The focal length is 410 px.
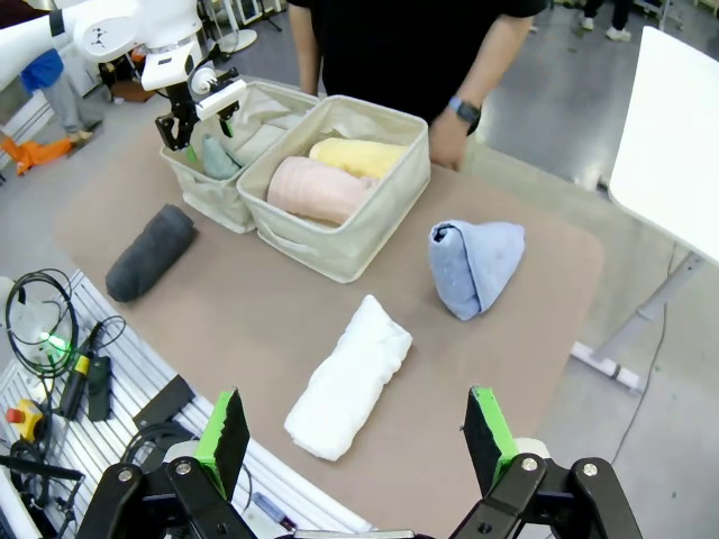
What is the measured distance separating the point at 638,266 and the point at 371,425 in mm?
1680

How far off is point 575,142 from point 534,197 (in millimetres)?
565

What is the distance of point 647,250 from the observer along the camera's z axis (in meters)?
1.64

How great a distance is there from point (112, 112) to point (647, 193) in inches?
137.58

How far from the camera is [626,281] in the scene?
157.5 centimetres

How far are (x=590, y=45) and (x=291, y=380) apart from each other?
11.252ft

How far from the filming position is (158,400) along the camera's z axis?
2.428 feet

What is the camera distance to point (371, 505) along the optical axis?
493 mm

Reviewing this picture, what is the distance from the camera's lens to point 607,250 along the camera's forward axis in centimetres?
166.2

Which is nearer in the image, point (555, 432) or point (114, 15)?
point (114, 15)

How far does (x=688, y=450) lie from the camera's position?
1.16 meters

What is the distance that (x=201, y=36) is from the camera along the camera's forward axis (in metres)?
2.67

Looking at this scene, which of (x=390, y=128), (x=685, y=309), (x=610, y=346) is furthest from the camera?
(x=685, y=309)

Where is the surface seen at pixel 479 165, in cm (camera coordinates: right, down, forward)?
(60.8, -57.6, 197.8)

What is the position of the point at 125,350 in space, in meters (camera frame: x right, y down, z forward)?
(-0.539, 0.167, 0.826)

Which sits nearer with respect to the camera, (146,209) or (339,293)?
(339,293)

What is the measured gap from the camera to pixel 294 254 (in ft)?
2.24

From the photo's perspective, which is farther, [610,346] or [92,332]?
[610,346]

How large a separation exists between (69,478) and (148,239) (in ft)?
1.60

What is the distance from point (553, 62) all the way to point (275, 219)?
2803 mm

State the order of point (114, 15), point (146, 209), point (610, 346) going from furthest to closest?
point (610, 346)
point (146, 209)
point (114, 15)

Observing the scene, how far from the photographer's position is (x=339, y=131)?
0.78m

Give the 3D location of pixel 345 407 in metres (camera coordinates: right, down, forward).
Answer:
(-0.018, 0.163, 0.503)
